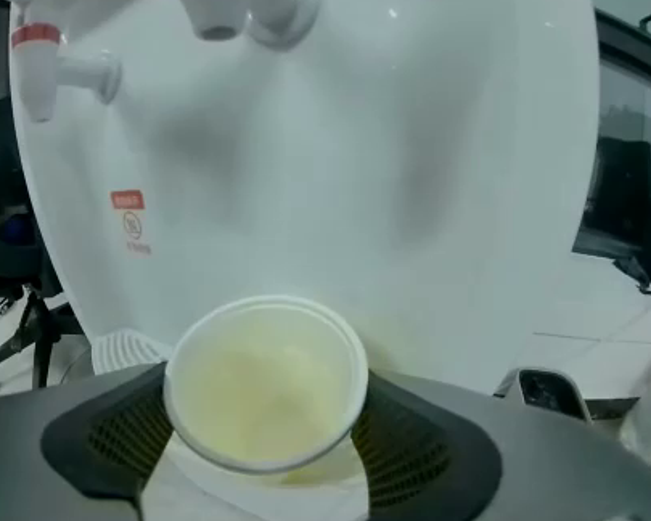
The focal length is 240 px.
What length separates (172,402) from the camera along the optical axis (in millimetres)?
63

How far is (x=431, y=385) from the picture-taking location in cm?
7.2

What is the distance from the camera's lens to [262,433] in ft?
0.24

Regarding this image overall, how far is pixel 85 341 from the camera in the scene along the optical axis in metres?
0.54

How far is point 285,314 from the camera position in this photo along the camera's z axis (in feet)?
0.31

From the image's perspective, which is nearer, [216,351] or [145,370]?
[145,370]

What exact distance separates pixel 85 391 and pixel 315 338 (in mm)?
79

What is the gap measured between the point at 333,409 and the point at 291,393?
17 millimetres

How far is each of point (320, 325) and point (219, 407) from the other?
4.9cm

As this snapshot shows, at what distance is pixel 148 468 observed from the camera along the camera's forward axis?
0.167 feet

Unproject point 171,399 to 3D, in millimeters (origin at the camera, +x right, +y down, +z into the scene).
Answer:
(-48, 47, 63)

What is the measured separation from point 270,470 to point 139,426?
0.137 ft

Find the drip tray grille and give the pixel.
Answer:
(126, 351)

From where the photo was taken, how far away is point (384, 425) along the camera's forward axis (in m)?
0.07

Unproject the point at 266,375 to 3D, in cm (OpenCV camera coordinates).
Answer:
(-2.1, 4.5, 8.7)

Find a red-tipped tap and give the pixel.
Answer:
(45, 65)

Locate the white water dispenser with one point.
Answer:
(391, 139)

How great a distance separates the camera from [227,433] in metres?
0.07

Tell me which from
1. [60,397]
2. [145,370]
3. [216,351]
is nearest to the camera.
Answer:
[60,397]

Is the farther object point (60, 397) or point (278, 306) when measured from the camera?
point (278, 306)
